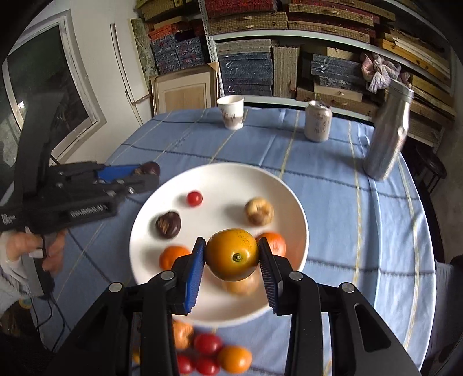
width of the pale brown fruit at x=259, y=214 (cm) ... 3.9
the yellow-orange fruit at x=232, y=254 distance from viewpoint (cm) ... 10.3
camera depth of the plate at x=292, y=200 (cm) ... 25.0
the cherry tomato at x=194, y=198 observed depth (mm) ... 283
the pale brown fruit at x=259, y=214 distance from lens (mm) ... 238
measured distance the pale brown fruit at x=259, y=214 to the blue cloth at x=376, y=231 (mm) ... 201
